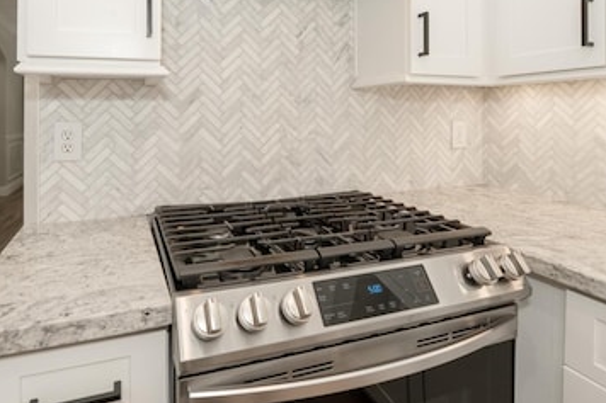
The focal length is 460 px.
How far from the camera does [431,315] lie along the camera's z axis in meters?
1.01

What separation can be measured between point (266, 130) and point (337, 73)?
0.38 metres

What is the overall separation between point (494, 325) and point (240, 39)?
122cm

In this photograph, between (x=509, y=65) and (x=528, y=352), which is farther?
(x=509, y=65)

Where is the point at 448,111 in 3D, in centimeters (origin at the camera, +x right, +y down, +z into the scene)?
(64, -41, 200)

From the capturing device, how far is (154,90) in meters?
1.53

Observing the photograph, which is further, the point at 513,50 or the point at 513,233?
the point at 513,50

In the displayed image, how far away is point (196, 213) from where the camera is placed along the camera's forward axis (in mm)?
1445

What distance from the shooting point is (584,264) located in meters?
1.04

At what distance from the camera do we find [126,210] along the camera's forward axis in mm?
1549

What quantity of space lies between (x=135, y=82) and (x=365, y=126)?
35.5 inches

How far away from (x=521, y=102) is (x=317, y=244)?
126 cm

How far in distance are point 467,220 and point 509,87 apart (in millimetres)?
806

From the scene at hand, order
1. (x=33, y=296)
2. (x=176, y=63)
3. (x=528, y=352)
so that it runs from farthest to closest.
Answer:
1. (x=176, y=63)
2. (x=528, y=352)
3. (x=33, y=296)

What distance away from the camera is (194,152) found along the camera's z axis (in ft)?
5.30

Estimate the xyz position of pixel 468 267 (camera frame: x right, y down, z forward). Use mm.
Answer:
(376, 144, 1074)

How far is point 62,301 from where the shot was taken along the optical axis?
0.85 metres

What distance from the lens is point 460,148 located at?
2.05 meters

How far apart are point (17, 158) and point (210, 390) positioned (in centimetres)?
870

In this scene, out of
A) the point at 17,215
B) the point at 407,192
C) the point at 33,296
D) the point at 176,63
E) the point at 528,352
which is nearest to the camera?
the point at 33,296

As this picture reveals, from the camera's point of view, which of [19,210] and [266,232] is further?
[19,210]

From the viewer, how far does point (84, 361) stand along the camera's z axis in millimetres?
823

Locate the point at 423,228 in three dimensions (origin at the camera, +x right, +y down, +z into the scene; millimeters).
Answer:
(319, 65, 1247)
